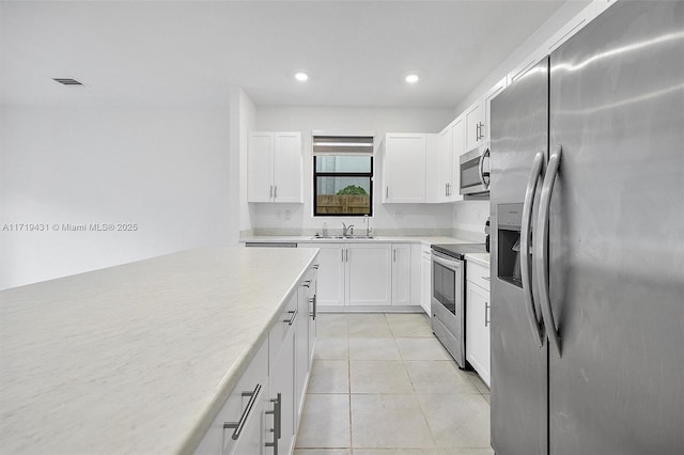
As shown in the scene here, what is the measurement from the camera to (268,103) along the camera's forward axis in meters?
4.61

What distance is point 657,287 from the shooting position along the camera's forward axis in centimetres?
74

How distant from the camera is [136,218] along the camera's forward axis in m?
5.04

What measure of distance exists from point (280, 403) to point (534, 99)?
1334 mm

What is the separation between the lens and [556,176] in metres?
1.06

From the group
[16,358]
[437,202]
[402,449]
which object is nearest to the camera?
[16,358]

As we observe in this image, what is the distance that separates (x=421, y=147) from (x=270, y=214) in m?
2.18

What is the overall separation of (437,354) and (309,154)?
10.0ft

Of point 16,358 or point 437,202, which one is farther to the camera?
point 437,202

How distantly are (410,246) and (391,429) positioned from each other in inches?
98.2

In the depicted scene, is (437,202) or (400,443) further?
(437,202)

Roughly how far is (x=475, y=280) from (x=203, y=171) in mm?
4116

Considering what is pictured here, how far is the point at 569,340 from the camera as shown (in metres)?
1.03

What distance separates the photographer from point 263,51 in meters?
3.22

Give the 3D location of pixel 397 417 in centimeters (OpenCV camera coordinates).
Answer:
(32, 110, 202)

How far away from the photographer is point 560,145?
1067 mm

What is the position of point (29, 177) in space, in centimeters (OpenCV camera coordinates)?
(-447, -71, 496)

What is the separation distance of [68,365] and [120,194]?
5.27 metres

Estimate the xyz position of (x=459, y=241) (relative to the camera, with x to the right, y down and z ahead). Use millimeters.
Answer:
(1375, 169, 4074)

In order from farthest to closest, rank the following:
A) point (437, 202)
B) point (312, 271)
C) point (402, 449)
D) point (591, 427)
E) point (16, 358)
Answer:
point (437, 202) > point (312, 271) > point (402, 449) > point (591, 427) > point (16, 358)

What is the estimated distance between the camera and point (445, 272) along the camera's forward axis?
3006 millimetres

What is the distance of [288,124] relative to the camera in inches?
186
